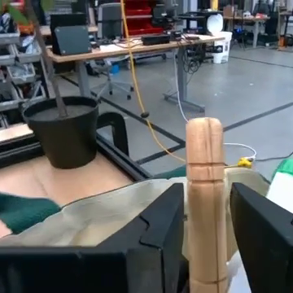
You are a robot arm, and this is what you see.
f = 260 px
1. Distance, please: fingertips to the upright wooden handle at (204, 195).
0.2 cm.
